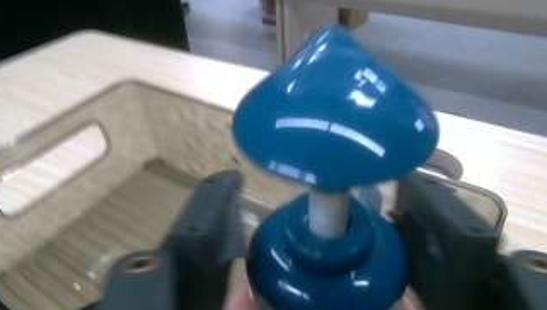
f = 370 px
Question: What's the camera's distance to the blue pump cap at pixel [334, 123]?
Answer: 5.1 centimetres.

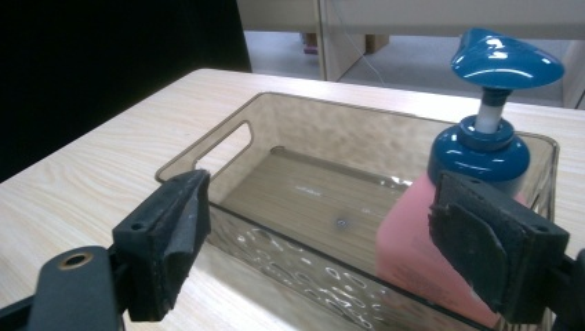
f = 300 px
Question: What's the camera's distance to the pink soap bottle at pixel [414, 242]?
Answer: 15.3 centimetres.

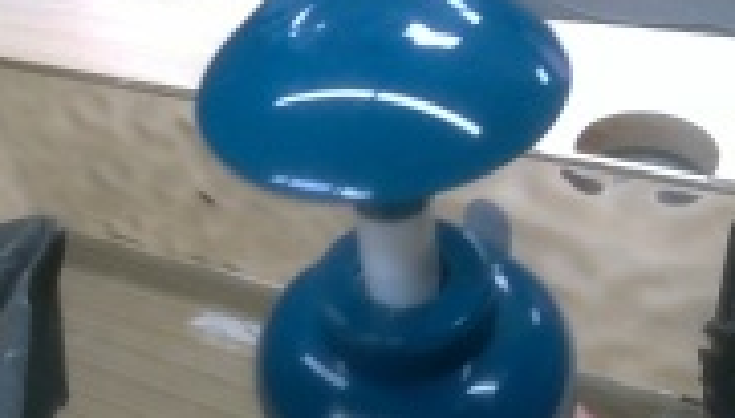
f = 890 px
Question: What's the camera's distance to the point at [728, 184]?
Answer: 20.3 centimetres.

